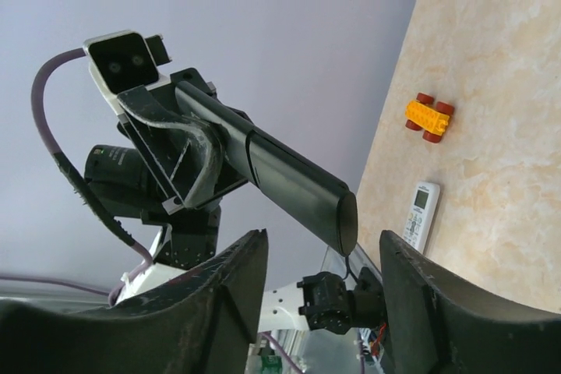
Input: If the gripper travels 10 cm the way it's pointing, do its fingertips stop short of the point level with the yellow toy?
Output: Yes
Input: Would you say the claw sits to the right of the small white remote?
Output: No
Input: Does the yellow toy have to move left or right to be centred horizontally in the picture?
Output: Left
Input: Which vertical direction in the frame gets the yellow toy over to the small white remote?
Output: Down
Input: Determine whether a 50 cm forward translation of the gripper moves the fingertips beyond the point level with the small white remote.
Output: Yes
